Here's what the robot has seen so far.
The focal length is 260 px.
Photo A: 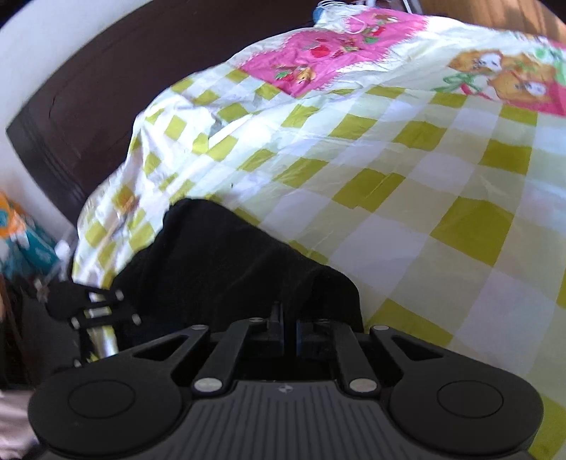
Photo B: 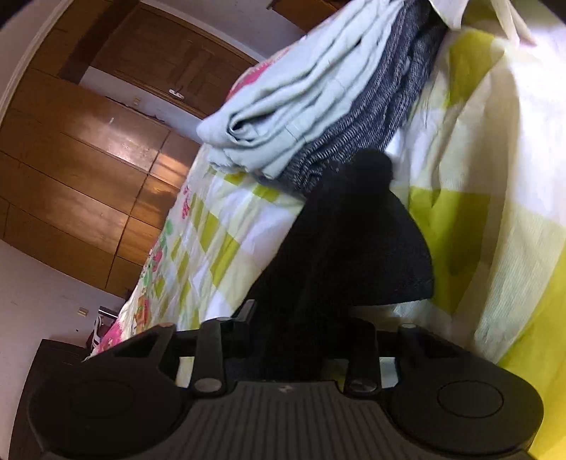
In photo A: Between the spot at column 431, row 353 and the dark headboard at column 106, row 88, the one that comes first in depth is the spot at column 431, row 353.
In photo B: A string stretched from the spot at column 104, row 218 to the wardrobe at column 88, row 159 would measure 55.7 cm.
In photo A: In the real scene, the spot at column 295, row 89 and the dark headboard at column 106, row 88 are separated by 63.6 cm, point to point.
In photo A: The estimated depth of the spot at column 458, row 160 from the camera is 20.3 cm.
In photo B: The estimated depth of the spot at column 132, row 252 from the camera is 216.4 cm.
